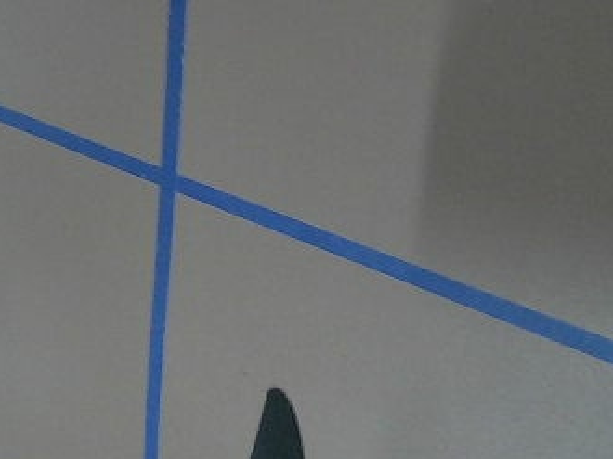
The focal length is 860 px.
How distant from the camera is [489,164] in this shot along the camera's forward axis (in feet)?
1.139

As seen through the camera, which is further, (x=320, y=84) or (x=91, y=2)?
(x=91, y=2)

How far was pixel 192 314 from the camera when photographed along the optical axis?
456mm

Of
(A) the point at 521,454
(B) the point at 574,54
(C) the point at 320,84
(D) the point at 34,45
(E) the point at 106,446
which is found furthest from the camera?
(E) the point at 106,446

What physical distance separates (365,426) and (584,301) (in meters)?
0.131

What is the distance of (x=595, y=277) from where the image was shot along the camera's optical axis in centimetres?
34.6

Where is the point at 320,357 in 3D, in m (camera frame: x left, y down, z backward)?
(-0.006, 0.062, -0.425)

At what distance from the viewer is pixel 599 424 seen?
1.213 ft

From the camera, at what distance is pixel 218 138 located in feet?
1.324

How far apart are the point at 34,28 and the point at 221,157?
126 millimetres

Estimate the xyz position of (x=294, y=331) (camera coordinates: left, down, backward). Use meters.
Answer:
(0.006, 0.050, -0.428)

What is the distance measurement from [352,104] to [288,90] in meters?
0.030

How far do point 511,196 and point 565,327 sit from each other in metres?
0.059

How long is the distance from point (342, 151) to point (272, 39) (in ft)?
0.189

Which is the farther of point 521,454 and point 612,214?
point 521,454

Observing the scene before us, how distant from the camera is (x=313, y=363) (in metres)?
0.430

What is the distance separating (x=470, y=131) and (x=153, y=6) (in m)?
0.158

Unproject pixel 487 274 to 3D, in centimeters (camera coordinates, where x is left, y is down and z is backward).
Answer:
(-7.5, 1.8, -36.7)

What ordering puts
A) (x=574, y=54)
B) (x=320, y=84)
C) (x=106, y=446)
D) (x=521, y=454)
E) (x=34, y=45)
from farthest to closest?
1. (x=106, y=446)
2. (x=34, y=45)
3. (x=521, y=454)
4. (x=320, y=84)
5. (x=574, y=54)

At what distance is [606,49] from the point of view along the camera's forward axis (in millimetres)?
310

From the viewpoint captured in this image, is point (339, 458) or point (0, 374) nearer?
point (339, 458)

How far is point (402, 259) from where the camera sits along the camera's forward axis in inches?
15.11

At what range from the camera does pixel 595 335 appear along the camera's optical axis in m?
0.355
